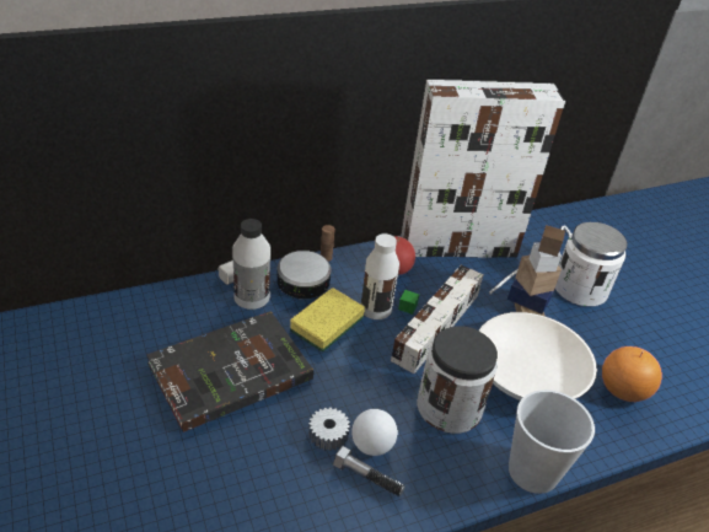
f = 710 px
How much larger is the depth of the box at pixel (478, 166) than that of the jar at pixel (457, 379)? 23 cm
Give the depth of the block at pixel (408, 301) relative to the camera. 108 cm
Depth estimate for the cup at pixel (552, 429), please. 89 cm
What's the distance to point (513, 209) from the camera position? 116 cm
